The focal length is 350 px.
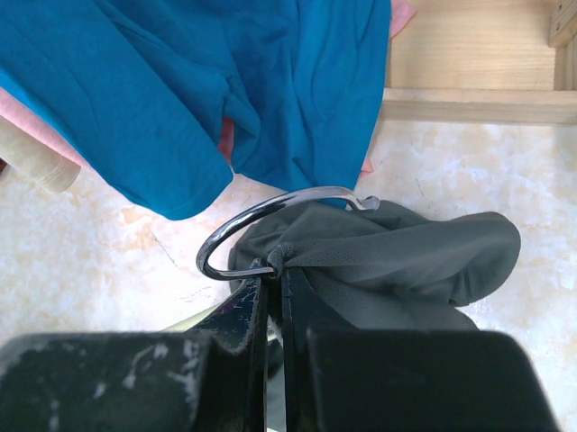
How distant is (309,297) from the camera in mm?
100

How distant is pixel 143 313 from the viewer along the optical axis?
502mm

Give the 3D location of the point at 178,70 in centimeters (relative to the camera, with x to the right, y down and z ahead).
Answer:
(-8.4, -11.3, 26.7)

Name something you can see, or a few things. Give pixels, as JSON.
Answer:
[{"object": "silver hook", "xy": [270, 205]}]

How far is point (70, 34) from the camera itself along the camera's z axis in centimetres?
17.5

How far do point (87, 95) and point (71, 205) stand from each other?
0.449 metres

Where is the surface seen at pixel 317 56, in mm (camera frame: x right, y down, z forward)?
(35, -195, 421)

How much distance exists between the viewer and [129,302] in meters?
0.510

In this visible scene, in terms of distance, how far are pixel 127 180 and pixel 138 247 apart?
12.54 inches

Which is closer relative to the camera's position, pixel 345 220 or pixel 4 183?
pixel 345 220

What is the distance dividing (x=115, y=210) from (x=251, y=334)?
1.761 feet

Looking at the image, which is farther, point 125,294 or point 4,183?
point 4,183

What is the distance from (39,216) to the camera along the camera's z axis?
0.580 metres

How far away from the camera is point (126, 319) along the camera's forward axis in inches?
19.96

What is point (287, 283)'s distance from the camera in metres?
0.112

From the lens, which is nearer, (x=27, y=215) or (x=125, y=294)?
(x=125, y=294)

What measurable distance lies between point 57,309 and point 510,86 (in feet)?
2.311

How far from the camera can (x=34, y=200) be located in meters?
0.589
